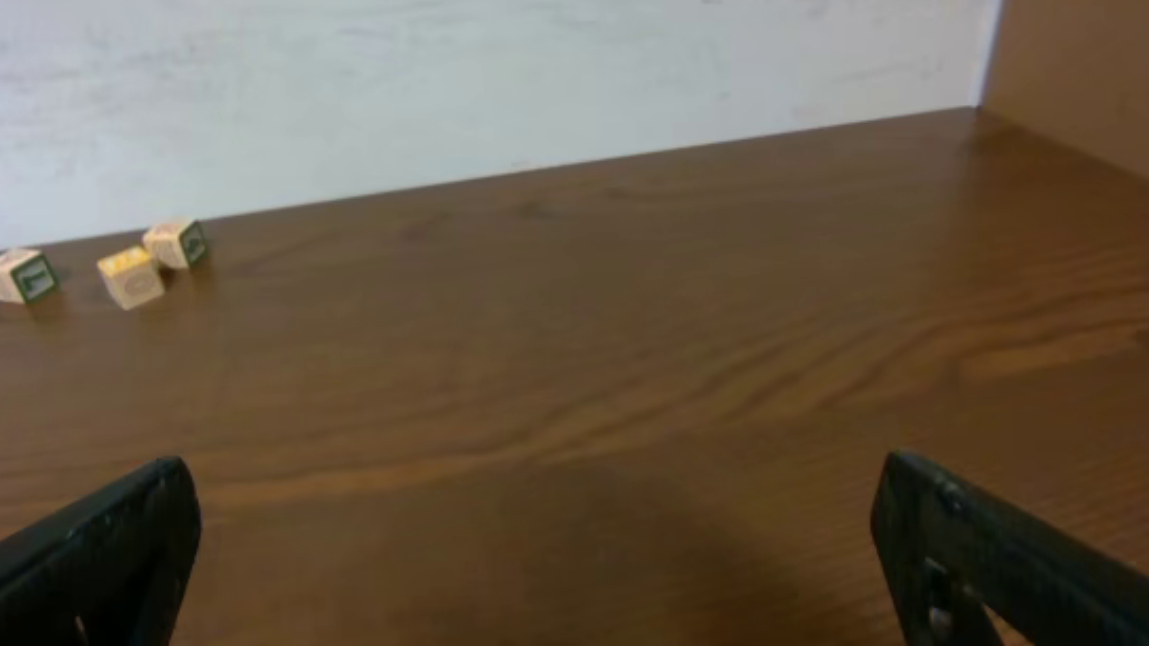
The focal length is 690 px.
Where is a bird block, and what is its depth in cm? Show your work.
Pixel: (132, 275)
Edges: (121, 251), (141, 302)
Apparent size = sqrt((141 - 121)**2 + (302 - 251)**2) = 55 px
Real size ~ 3.9 cm
Distance = focal length * real size / apparent size = 690 * 3.9 / 55 = 48.9 cm
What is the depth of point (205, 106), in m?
0.545
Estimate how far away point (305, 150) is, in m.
0.583
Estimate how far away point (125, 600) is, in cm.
8.3
